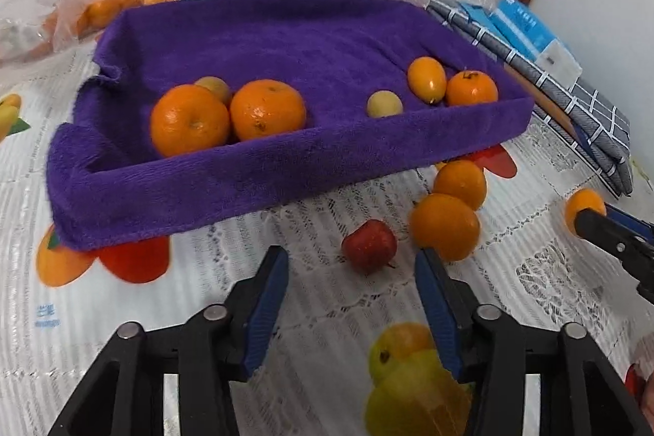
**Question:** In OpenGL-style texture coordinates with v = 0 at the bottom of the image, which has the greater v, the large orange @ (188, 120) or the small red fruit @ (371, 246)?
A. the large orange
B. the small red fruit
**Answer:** A

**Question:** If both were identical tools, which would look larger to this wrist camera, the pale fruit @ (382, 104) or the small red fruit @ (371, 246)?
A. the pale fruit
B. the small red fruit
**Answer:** B

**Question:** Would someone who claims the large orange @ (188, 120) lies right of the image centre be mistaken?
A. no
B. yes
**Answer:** B

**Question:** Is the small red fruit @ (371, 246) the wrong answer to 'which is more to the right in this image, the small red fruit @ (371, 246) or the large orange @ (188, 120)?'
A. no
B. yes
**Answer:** A

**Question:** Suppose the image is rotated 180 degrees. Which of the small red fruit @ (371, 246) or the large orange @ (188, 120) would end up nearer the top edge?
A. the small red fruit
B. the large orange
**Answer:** A

